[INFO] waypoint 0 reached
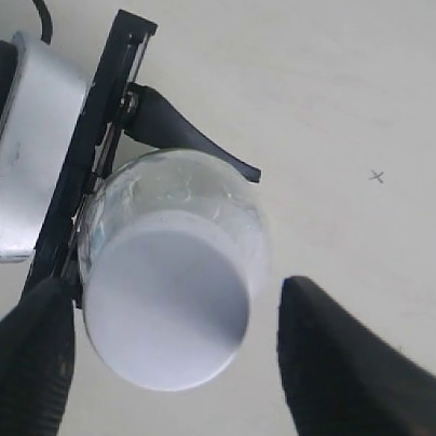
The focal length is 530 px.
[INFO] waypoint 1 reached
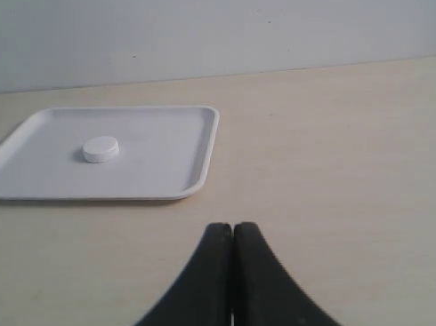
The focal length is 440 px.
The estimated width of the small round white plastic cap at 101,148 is four centimetres.
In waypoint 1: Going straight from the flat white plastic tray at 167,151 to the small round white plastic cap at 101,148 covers eight centimetres.
